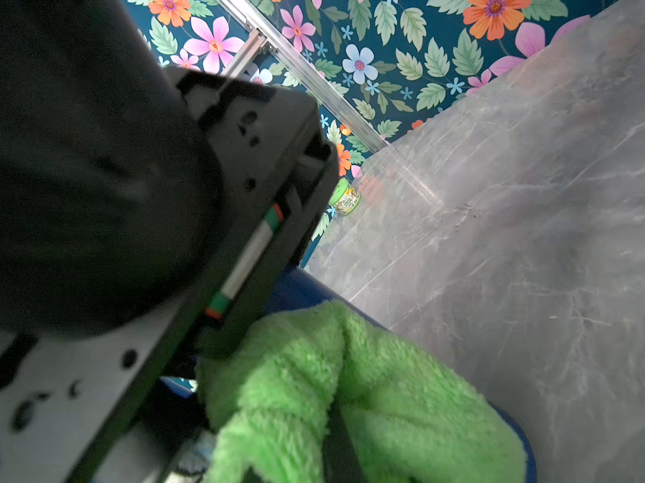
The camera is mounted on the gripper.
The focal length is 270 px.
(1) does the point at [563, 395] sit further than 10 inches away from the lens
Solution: No
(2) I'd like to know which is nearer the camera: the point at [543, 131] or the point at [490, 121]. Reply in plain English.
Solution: The point at [543, 131] is closer.
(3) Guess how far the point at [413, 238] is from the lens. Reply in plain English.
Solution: Maybe 15.0 inches.
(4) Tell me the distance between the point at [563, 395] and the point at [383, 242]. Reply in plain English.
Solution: They're about 11.4 inches apart.
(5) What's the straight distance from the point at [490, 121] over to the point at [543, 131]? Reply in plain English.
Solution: Roughly 4.1 inches.
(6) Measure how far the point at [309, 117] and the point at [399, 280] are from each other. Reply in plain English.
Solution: Looks like 12.0 inches.
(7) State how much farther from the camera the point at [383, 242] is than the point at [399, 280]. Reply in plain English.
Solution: 3.5 inches.
